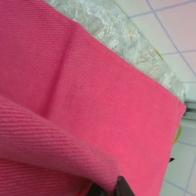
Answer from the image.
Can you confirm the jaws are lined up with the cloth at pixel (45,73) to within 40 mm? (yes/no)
No
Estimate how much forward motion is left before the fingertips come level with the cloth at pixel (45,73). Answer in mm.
92 mm ahead.
